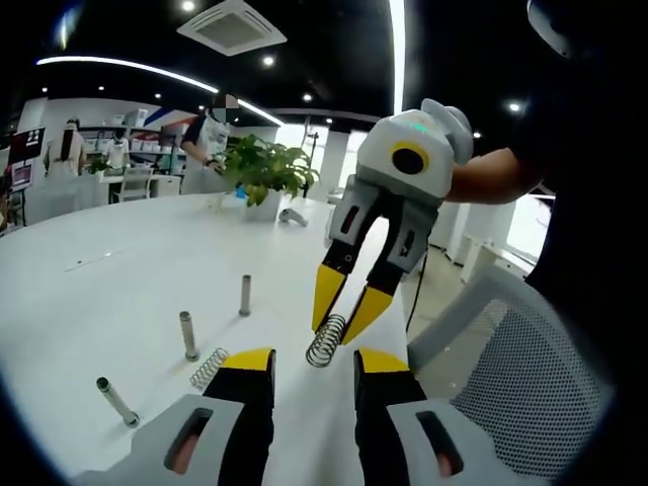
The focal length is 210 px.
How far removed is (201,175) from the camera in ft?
4.076

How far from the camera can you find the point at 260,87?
3570mm

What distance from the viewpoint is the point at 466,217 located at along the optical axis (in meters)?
4.003

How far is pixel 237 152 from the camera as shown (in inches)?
27.99

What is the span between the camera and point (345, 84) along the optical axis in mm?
3165

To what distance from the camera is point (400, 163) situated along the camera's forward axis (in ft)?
0.435

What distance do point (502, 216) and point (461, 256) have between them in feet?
4.399

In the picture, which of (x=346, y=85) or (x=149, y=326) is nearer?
(x=149, y=326)

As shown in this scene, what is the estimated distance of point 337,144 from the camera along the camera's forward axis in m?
4.964

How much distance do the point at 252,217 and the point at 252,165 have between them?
19.9cm

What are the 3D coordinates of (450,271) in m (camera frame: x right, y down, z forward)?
(2.551, 0.418, 3.724)

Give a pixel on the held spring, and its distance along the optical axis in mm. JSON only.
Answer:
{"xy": [326, 340], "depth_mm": 135}

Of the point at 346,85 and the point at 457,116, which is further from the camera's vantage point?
the point at 346,85

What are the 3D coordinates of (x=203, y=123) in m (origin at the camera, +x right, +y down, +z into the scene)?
(-0.761, -0.817, 1.035)

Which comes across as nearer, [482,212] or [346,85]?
[346,85]

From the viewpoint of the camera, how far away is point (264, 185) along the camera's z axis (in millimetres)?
740

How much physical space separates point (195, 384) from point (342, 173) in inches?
212.53

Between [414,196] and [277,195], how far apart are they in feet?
2.324
